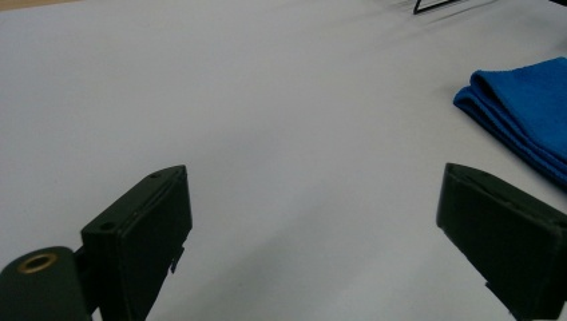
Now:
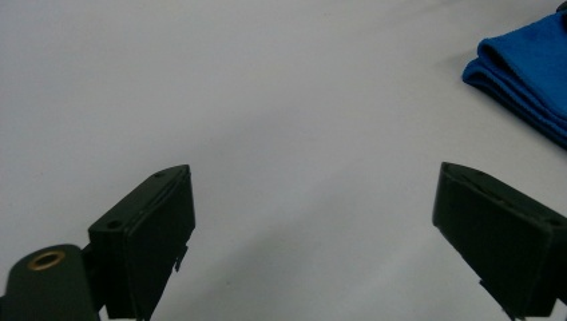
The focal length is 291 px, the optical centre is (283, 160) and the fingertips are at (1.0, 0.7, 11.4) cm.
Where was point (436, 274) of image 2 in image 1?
[436, 277]
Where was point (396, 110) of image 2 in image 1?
[389, 127]
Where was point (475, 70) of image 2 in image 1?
[465, 96]
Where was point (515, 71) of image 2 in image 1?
[501, 101]
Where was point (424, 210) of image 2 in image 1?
[421, 218]
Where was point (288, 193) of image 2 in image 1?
[286, 200]
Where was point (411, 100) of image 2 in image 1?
[403, 119]
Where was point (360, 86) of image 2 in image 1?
[355, 104]
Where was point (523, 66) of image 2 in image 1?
[511, 98]
